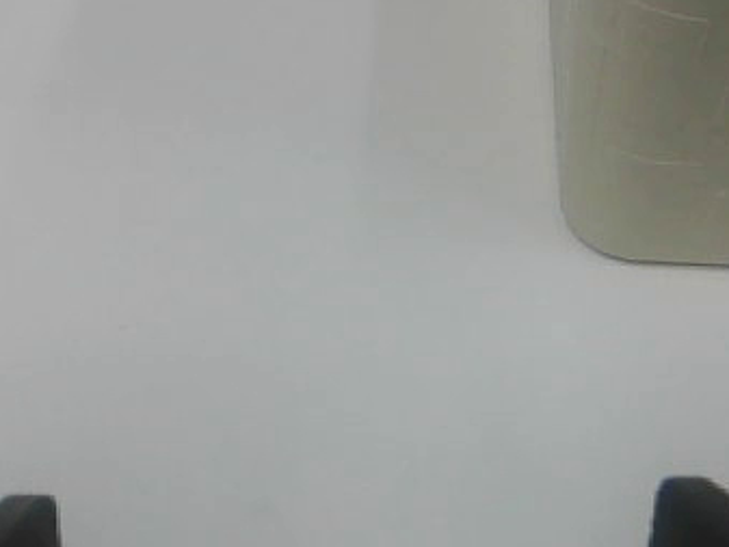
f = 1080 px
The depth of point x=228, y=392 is 42 cm.
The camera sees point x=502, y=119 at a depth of 52 cm.
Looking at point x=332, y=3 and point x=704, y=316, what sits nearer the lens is point x=704, y=316.
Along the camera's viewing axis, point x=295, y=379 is 42 cm out.
